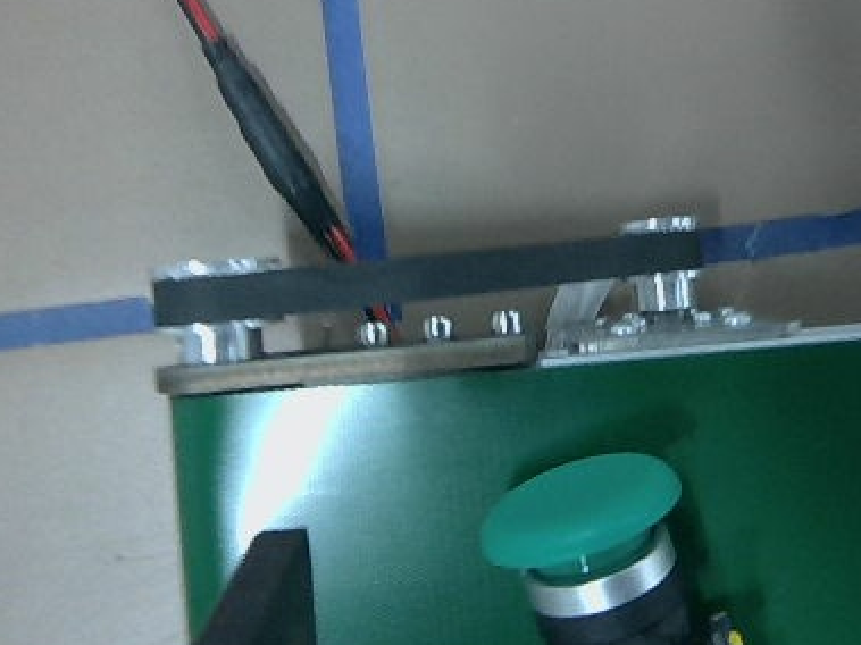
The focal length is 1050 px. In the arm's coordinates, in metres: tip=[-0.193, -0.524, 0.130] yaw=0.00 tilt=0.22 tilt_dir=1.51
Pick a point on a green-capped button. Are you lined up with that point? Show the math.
Green-capped button: at (578, 518)
Where the gripper would land: (604, 481)
Gap right in the picture: about -0.006 m
Gap up in the picture: about -0.007 m
Picture right, in the arm's axes = (cos(yaw), sin(yaw)) = (cos(0.00), sin(0.00)) = (1.000, 0.000)
Picture up, in the arm's axes = (-sin(yaw), cos(yaw)) = (0.000, 1.000)
Move = gap right * picture right + gap up * picture up = -0.006 * (1.000, 0.000) + (-0.007) * (0.000, 1.000) = (-0.006, -0.007) m
New position = tip + move = (-0.193, -0.524) + (-0.006, -0.007) = (-0.199, -0.531) m
Length of the move = sqrt((-0.006)^2 + (-0.007)^2) = 0.009 m
Lined up (within 0.02 m)? 0.009 < 0.02, so yes
